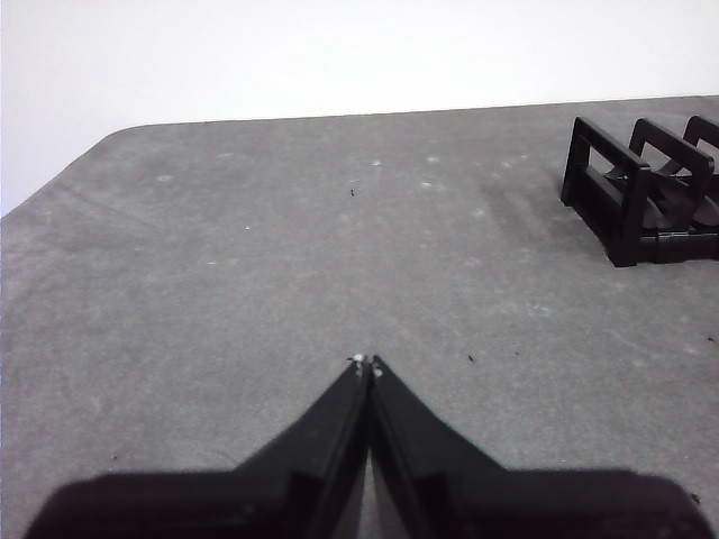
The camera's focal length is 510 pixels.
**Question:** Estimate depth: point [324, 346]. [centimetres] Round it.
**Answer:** The camera is 32 cm from point [324, 346].

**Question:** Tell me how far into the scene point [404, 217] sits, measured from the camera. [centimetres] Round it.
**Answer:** Close to 47 cm.

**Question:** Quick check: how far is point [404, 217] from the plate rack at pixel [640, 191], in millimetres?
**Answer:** roughly 191 mm

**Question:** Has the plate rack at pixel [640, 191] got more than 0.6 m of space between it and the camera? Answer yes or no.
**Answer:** No

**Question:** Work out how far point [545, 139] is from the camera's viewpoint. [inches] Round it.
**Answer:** Close to 25 in.

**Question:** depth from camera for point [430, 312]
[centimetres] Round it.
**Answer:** Looks like 35 cm.

